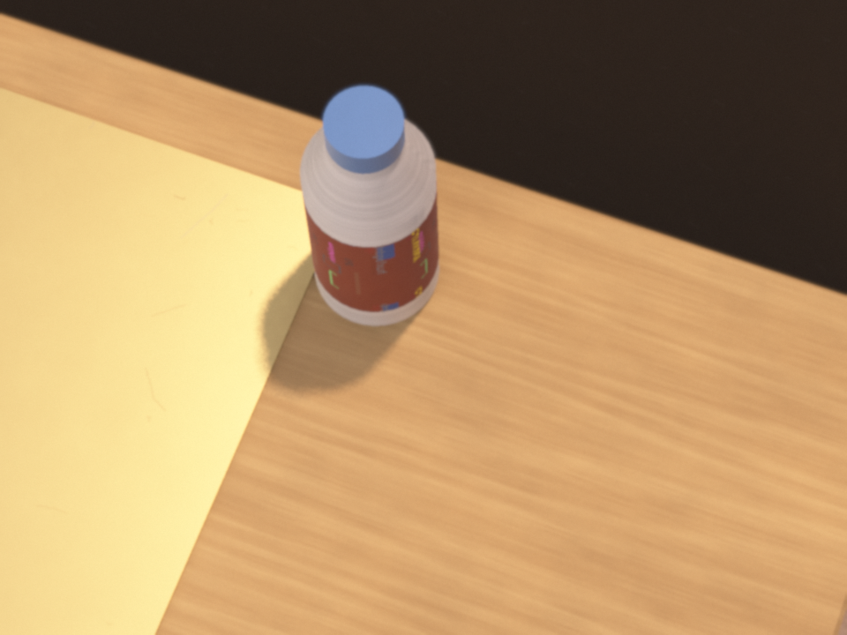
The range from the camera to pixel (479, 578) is 96.5 centimeters.
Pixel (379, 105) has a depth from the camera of 89.3 centimeters.
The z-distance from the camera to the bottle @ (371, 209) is 91.1 centimeters.
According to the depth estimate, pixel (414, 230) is 93.3 centimeters from the camera.
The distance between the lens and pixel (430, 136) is 187.6 centimeters.
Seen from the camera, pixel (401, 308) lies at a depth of 99.3 centimeters.
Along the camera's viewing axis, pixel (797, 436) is 98.5 centimeters out.
